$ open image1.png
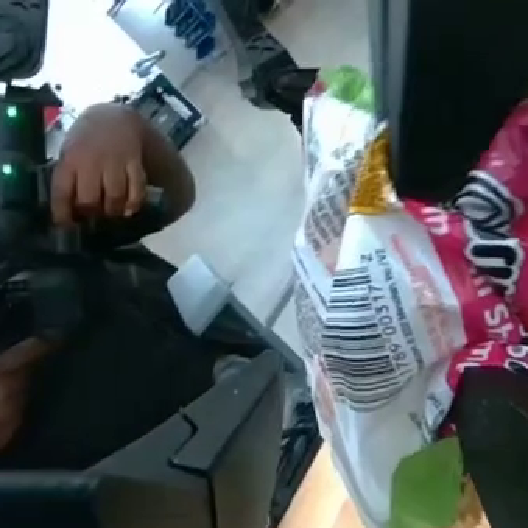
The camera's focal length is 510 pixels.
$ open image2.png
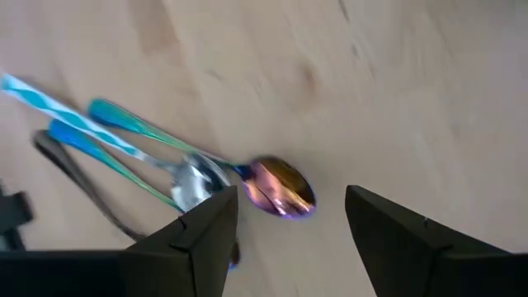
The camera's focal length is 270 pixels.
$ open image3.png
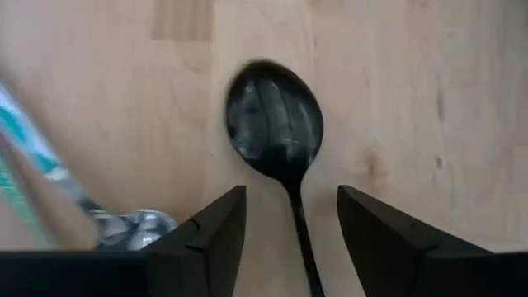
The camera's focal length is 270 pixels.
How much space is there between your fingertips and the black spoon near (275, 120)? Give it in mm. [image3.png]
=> 31 millimeters
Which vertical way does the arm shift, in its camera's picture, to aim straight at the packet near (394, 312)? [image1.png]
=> up
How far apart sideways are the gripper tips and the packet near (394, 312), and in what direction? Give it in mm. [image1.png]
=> 3 millimeters right
